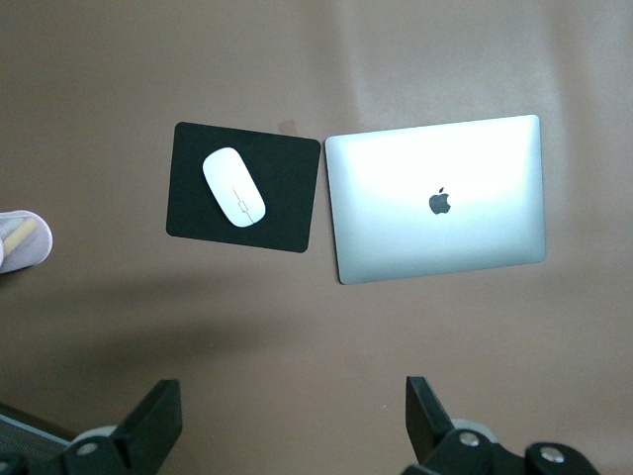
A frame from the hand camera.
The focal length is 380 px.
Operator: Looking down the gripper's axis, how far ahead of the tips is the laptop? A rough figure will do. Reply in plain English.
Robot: Roughly 39 centimeters.
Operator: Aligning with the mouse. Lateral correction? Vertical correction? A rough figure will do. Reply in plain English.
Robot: 11 centimeters to the left and 11 centimeters up should do it.
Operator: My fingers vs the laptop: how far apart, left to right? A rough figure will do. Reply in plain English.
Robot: Just about 17 centimeters to the right.
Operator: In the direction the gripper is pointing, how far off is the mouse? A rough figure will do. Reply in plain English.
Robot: Close to 37 centimeters.
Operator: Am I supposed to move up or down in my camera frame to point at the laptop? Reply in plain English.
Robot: That's a move up.
